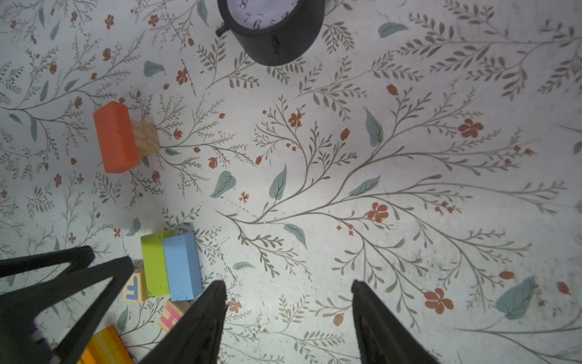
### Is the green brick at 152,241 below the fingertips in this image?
No.

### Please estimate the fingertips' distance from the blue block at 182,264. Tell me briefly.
15.9 centimetres away.

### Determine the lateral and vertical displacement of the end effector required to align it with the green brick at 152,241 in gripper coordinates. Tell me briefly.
Move the gripper 14.5 centimetres left and 6.9 centimetres down.

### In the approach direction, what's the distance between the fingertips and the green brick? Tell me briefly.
Estimated 10.6 centimetres.

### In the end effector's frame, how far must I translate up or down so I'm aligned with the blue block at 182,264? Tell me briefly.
It's 8.0 centimetres down.

